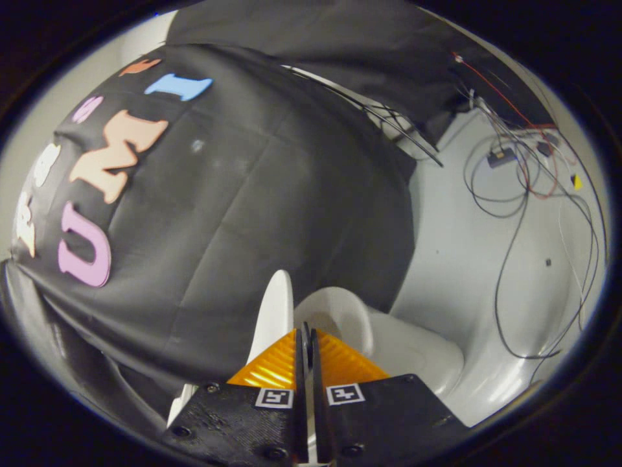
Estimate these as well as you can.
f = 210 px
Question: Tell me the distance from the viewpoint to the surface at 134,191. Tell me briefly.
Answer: Seen from the camera, the surface at 134,191 lies at a depth of 44.1 centimetres.

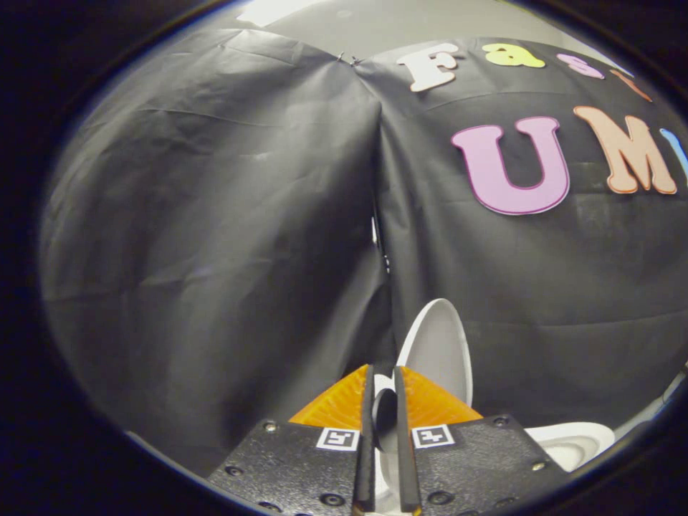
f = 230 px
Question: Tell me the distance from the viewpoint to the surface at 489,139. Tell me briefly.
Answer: Seen from the camera, the surface at 489,139 lies at a depth of 44.6 centimetres.

